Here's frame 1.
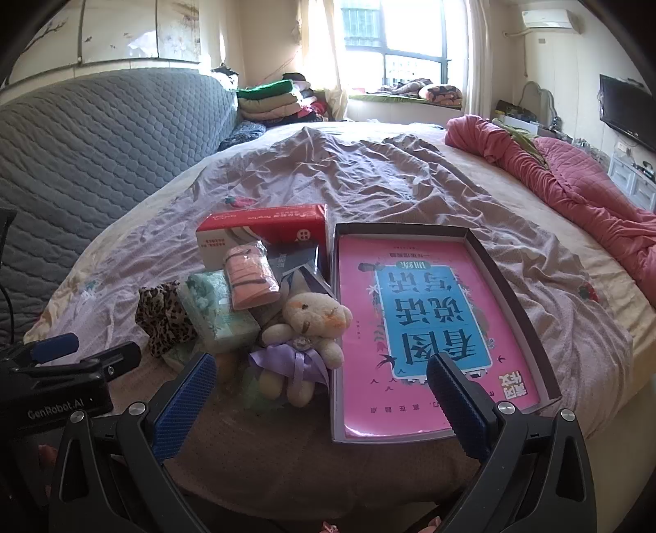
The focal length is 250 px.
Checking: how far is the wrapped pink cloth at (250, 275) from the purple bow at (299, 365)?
4.0 inches
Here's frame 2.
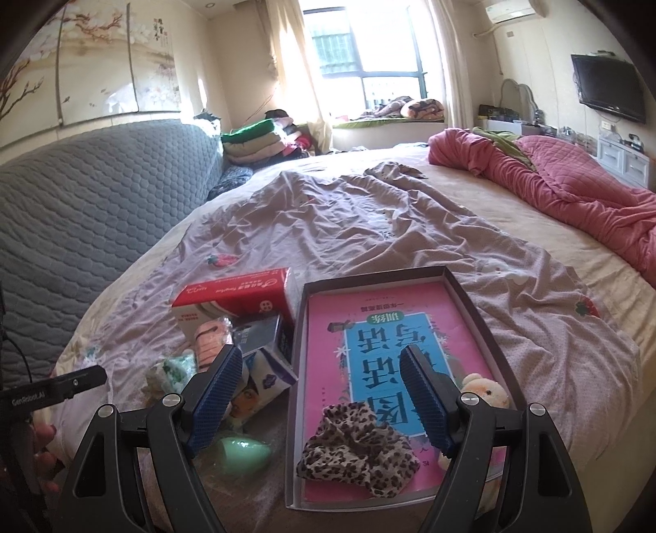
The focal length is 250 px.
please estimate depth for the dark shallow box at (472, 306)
11.3 inches
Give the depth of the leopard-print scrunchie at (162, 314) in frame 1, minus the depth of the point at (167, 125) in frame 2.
-31.4 inches
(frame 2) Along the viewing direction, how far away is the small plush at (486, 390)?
7.2 inches
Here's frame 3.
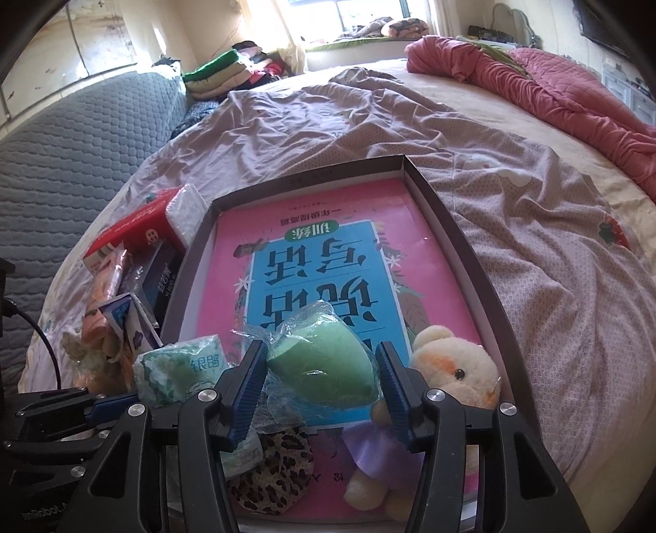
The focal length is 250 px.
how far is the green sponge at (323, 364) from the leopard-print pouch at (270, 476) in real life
2.8 inches
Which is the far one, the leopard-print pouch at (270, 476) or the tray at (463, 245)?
the tray
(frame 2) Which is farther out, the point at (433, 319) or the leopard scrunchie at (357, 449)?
the point at (433, 319)
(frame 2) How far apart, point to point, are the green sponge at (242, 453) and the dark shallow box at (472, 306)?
12.3 inches
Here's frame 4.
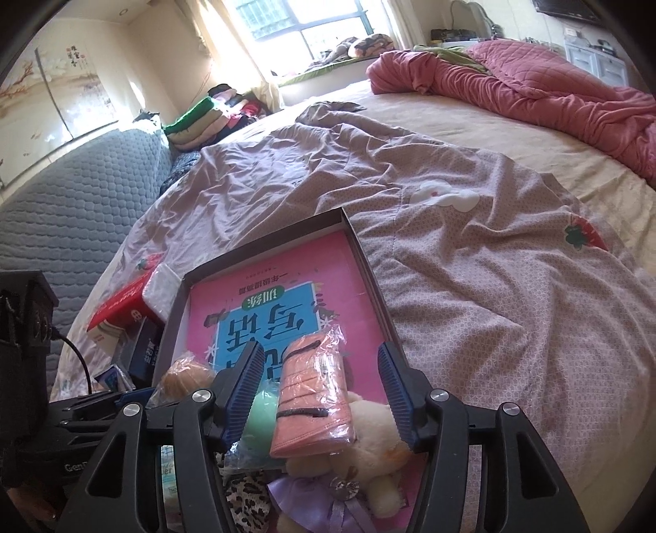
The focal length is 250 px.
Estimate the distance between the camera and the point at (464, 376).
5.5 inches
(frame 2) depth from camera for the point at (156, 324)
16.0 inches
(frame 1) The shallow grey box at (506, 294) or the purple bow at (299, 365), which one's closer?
the purple bow
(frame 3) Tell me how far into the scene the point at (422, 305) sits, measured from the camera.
6.4 inches
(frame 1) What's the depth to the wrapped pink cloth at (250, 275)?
9.1 inches
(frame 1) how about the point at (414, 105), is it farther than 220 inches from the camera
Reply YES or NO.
NO
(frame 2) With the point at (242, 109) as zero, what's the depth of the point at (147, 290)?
-70.5 inches
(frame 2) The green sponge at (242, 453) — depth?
7.2 inches
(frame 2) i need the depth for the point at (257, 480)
7.2 inches
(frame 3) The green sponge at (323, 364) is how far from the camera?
3.9 inches
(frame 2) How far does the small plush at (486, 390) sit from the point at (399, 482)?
4.5 inches
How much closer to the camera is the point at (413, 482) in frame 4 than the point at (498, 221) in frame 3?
2.9 inches
